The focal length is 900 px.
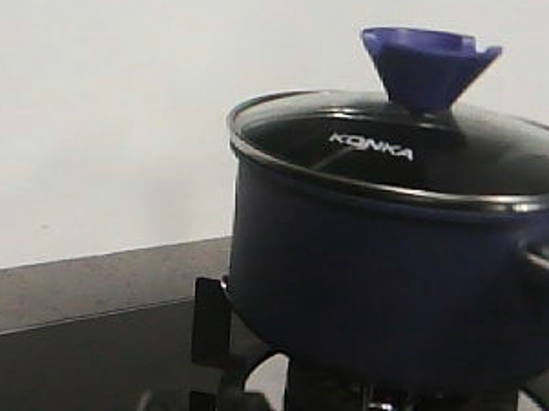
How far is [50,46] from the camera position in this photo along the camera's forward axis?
564 mm

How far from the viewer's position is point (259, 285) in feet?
1.276

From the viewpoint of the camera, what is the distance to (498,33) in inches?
30.11

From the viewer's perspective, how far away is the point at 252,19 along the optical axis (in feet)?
2.087

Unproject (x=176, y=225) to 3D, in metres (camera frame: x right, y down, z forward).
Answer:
(-0.073, 0.015, 0.661)

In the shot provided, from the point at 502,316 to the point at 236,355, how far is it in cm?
17.2

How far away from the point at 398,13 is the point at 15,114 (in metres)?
0.308

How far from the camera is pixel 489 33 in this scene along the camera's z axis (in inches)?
29.91

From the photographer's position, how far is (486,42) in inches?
29.94

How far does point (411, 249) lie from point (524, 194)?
0.046m

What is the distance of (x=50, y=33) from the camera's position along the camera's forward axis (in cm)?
56.1

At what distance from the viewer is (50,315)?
538mm

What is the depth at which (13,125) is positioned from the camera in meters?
0.568

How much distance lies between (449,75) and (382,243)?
8.5 centimetres

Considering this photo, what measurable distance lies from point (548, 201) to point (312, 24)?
0.357 metres

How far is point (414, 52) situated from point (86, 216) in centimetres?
31.3

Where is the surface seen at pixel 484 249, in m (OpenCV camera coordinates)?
(0.077, 0.016, 0.338)

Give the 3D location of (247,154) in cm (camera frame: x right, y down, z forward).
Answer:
(-1.1, -2.1, 37.5)
